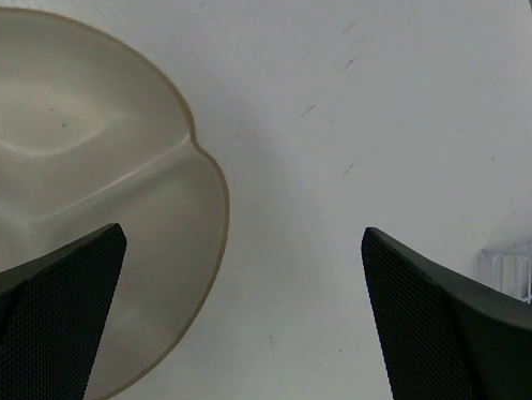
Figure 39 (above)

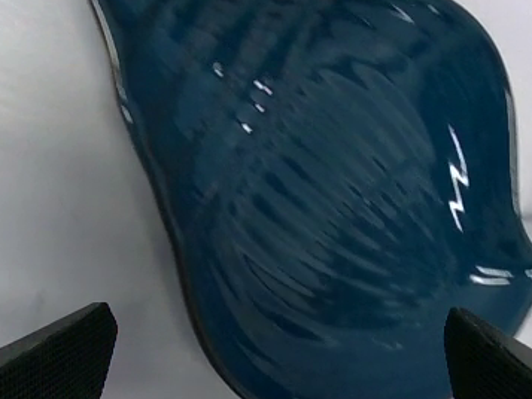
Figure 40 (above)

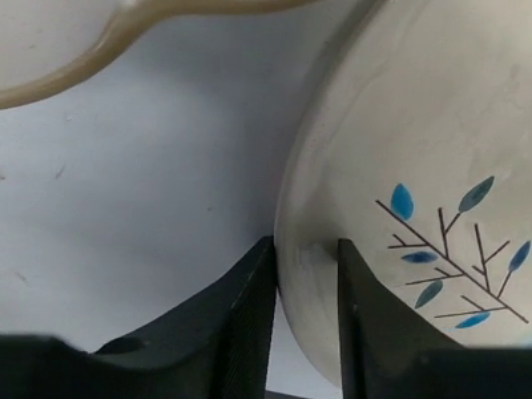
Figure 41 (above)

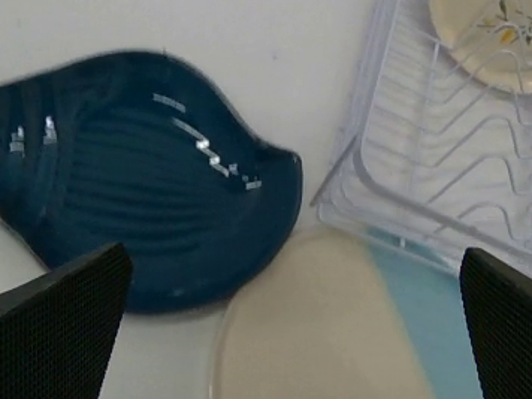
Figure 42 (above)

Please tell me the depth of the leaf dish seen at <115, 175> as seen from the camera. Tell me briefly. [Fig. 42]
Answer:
Maybe 35.3 cm.
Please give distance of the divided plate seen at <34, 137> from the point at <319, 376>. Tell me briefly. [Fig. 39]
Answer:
Best guess: 29.0 cm.
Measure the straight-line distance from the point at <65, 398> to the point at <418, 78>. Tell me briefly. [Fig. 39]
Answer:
Around 37.2 cm.
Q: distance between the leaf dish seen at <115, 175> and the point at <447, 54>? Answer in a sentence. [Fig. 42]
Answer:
I'd say 30.3 cm.
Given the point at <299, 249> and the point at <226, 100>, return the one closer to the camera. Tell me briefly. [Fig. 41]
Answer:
Looks like the point at <226, 100>.
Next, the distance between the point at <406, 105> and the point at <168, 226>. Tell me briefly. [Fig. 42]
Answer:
22.1 cm
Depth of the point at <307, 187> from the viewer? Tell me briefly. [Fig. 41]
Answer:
13.3 cm.
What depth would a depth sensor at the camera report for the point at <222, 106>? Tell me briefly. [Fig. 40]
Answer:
Looks like 19.1 cm.
